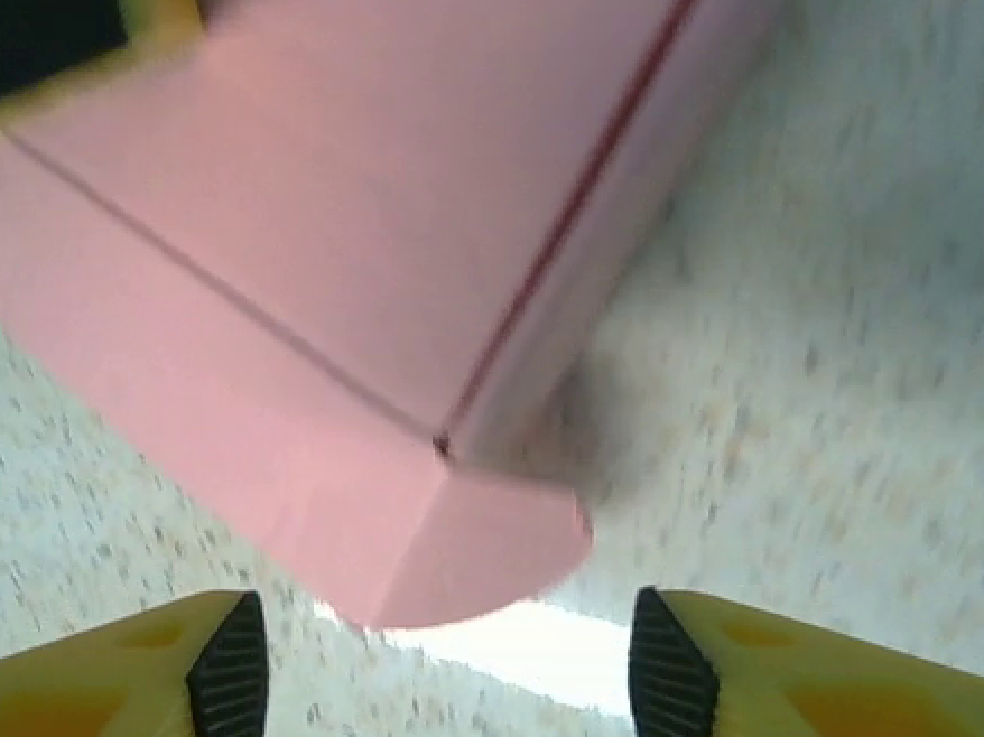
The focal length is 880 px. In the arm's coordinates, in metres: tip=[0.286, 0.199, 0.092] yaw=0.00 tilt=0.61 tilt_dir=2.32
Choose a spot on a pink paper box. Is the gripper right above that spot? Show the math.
Pink paper box: at (321, 245)
Where the gripper would land: (631, 480)
Gap right in the image ≈ -0.040 m
Gap up in the image ≈ 0.044 m
Image right, in the arm's axes = (cos(yaw), sin(yaw)) = (cos(0.00), sin(0.00)) = (1.000, 0.000)
Image up, in the arm's axes = (-sin(yaw), cos(yaw)) = (0.000, 1.000)
Move = gap right × image right + gap up × image up = -0.040 × (1.000, 0.000) + 0.044 × (0.000, 1.000) = (-0.040, 0.044) m
Goal = tip + move = (0.286, 0.199) + (-0.040, 0.044) = (0.246, 0.243) m
Length of the move = √((-0.040)² + 0.044²) = 0.059 m
Lined up (within 0.02 m)? 0.059 ≥ 0.02, so no
